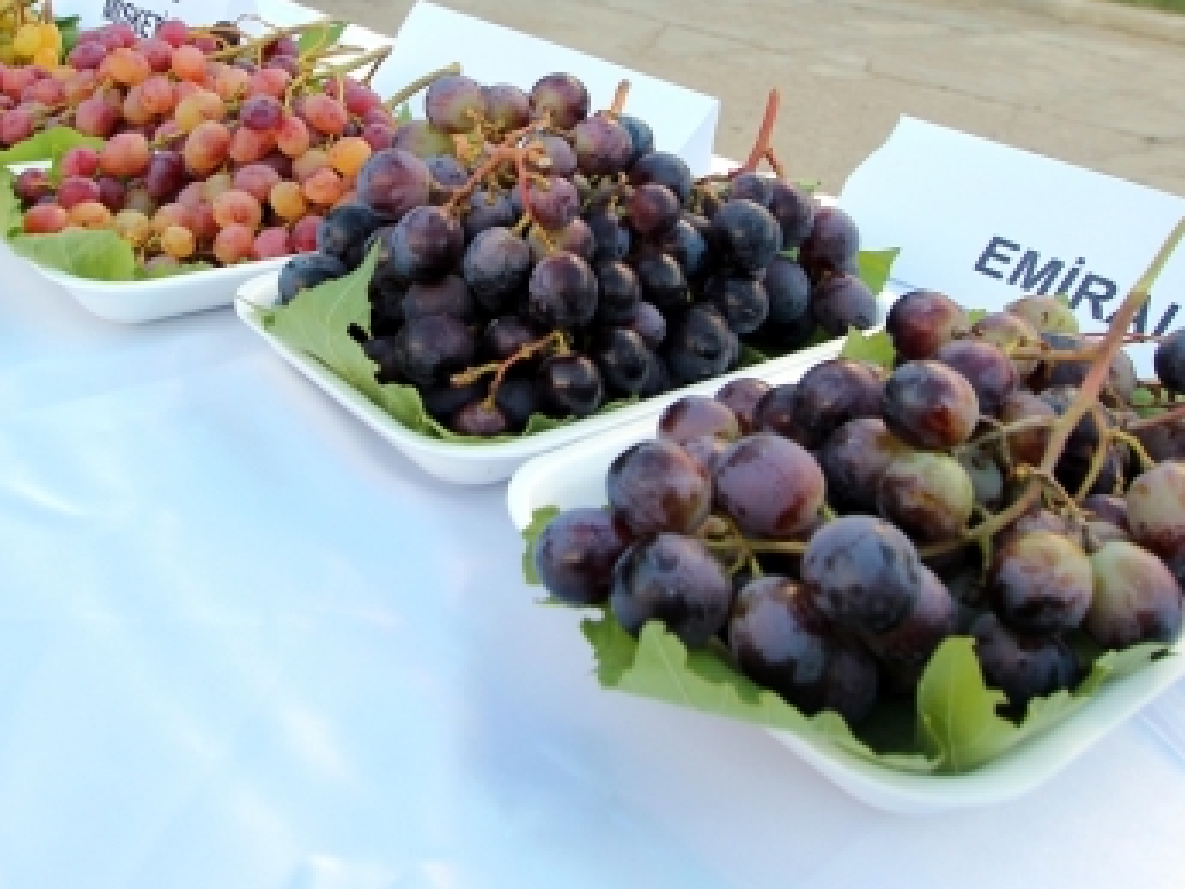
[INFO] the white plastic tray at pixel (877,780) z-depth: 36.9 centimetres
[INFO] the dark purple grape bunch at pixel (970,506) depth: 39.4 centimetres
